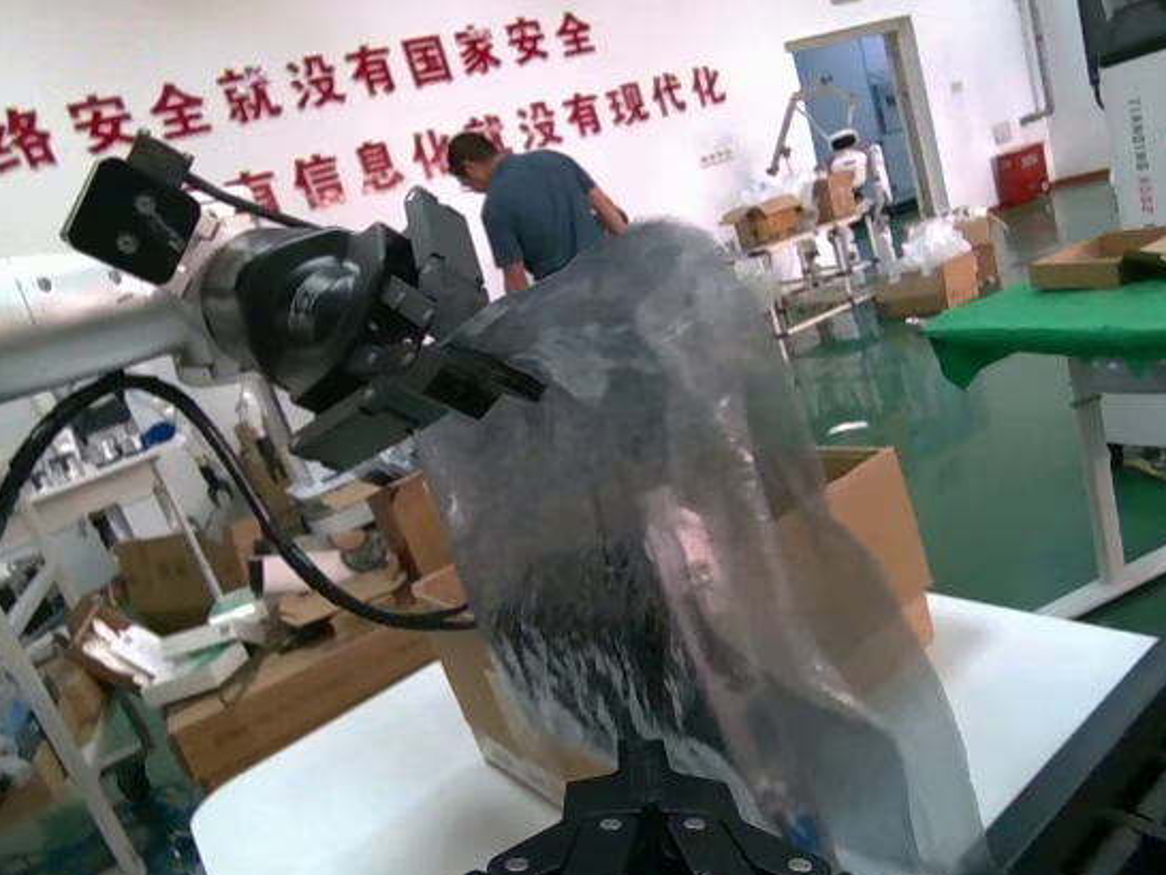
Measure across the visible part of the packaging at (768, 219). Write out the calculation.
Physical size: about 41.9 cm
Endpoints: (735, 231), (804, 208)
Apparent size = sqrt((804 - 735)^2 + (231 - 208)^2) = 73 px
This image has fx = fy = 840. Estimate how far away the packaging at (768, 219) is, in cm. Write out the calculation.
Depth = focal length * physical size / apparent size = 840 * 41.9 / 73 = 482.1 cm
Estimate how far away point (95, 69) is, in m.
4.259
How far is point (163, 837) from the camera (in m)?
2.082
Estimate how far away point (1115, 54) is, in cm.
210.3
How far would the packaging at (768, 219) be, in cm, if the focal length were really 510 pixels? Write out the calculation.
Depth = focal length * physical size / apparent size = 510 * 41.9 / 73 = 292.7 cm
